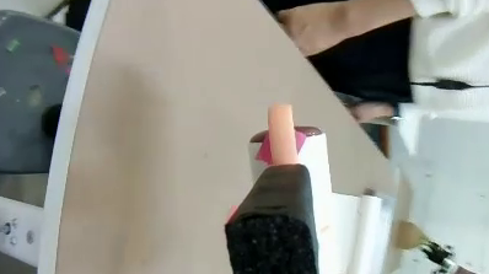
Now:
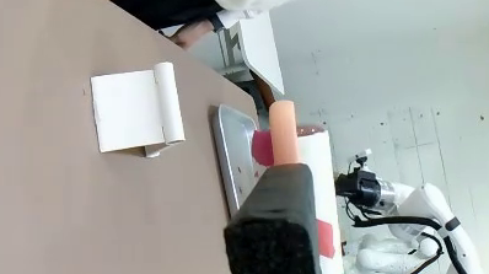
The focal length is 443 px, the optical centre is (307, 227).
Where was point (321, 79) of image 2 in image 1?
[438, 128]
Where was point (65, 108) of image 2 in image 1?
hidden
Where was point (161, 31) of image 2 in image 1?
[346, 91]
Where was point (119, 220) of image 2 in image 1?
out of view
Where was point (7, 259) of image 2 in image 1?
out of view
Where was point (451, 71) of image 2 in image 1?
out of view
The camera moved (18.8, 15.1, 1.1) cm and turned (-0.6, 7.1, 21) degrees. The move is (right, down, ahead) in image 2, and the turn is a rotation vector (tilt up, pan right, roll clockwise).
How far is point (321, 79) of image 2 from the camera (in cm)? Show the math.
Same point in image 1: (438, 128)
Lens distortion: too large to triangulate
Estimated depth ~ 401.4 cm
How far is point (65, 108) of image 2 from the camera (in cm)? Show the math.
Same point in image 1: hidden, so can't triangulate
Estimated depth ~ 45.3 cm
